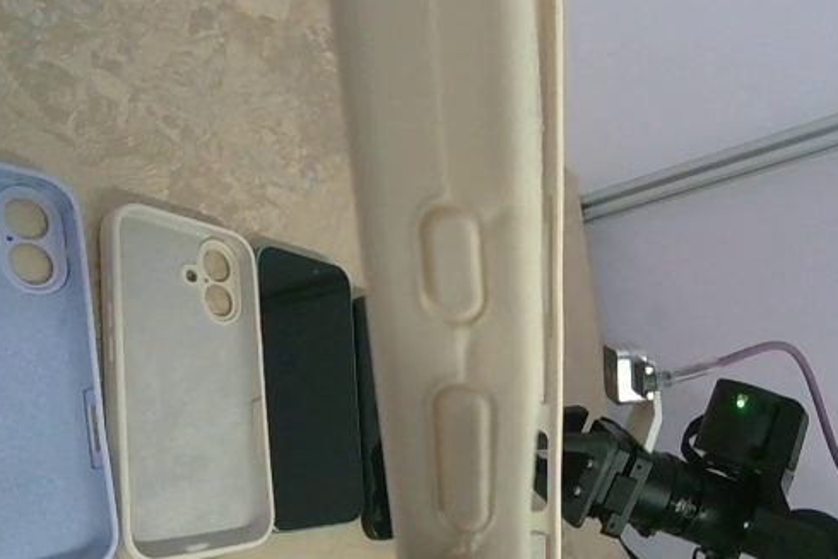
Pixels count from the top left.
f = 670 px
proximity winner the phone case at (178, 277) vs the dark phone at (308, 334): The phone case
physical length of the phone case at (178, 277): 15 centimetres
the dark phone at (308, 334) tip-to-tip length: 15 centimetres
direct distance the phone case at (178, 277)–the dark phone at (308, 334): 8 centimetres
